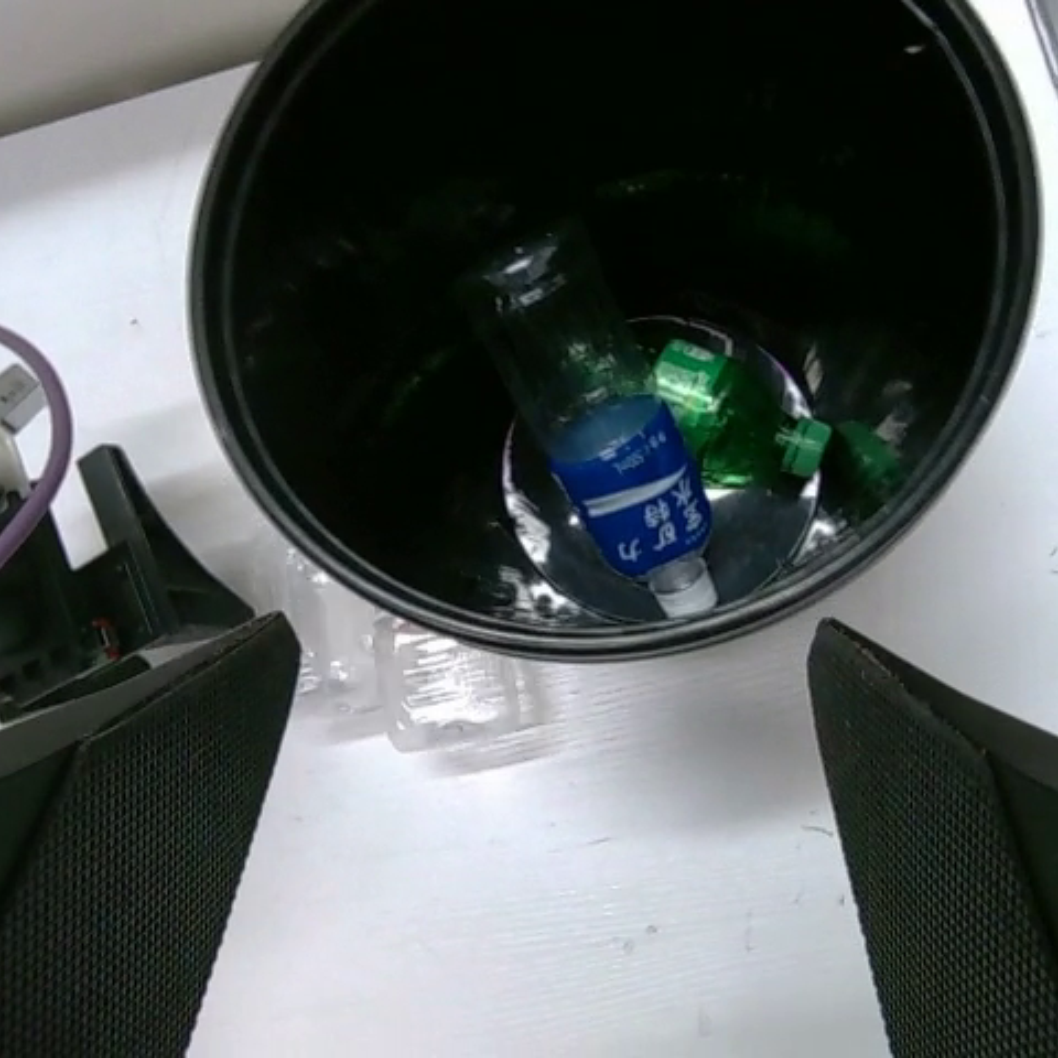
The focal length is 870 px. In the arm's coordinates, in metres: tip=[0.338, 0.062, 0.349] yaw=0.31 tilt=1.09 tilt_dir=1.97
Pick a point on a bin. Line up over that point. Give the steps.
Bin: pixel (234, 397)
Going straight down, the gripper lands at: (609, 661)
Offset right in the image ≈ -0.113 m
Offset up in the image ≈ 0.077 m
Image right, in the arm's axes = (cos(yaw), sin(yaw)) = (cos(0.31), sin(0.31)) = (0.952, 0.305)
Image up, in the arm's axes = (-sin(yaw), cos(yaw)) = (-0.305, 0.952)
Move = offset right × image right + offset up × image up = -0.113 × (0.952, 0.305) + 0.077 × (-0.305, 0.952) = (-0.131, 0.039) m
Goal = tip + move = (0.338, 0.062) + (-0.131, 0.039) = (0.207, 0.101) m
Length of the move = √((-0.131)² + 0.039²) = 0.137 m
Lined up before the move (within 0.02 m)? 0.137 ≥ 0.02, so no
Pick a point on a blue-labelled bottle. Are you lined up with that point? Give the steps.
Blue-labelled bottle: pixel (620, 497)
Going straight down, the gripper lands at: (609, 661)
Offset right in the image ≈ -0.022 m
Offset up in the image ≈ 0.087 m
Image right, in the arm's axes = (cos(yaw), sin(yaw)) = (cos(0.31), sin(0.31)) = (0.952, 0.305)
Image up, in the arm's axes = (-sin(yaw), cos(yaw)) = (-0.305, 0.952)
Move = offset right × image right + offset up × image up = -0.022 × (0.952, 0.305) + 0.087 × (-0.305, 0.952) = (-0.047, 0.076) m
Goal = tip + move = (0.338, 0.062) + (-0.047, 0.076) = (0.291, 0.138) m
Length of the move = √((-0.047)² + 0.076²) = 0.089 m
Lined up (within 0.02 m)? 0.089 ≥ 0.02, so no
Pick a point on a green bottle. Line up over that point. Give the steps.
Green bottle: pixel (730, 419)
Going straight down, the gripper lands at: (609, 661)
Offset right in the image ≈ 0.031 m
Offset up in the image ≈ 0.138 m
Image right, in the arm's axes = (cos(yaw), sin(yaw)) = (cos(0.31), sin(0.31)) = (0.952, 0.305)
Image up, in the arm's axes = (-sin(yaw), cos(yaw)) = (-0.305, 0.952)
Move = offset right × image right + offset up × image up = 0.031 × (0.952, 0.305) + 0.138 × (-0.305, 0.952) = (-0.013, 0.141) m
Goal = tip + move = (0.338, 0.062) + (-0.013, 0.141) = (0.325, 0.203) m
Length of the move = √((-0.013)² + 0.141²) = 0.142 m
Lined up before the move (within 0.02 m)? 0.142 ≥ 0.02, so no
